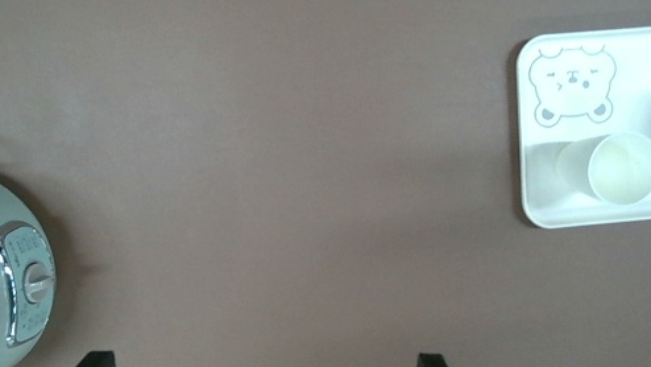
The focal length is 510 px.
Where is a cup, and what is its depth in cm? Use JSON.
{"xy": [625, 166], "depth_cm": 52.4}
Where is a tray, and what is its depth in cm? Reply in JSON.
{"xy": [559, 210], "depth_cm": 59.7}
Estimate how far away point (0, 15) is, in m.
0.567
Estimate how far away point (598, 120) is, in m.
0.593
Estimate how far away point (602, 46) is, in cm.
58.5
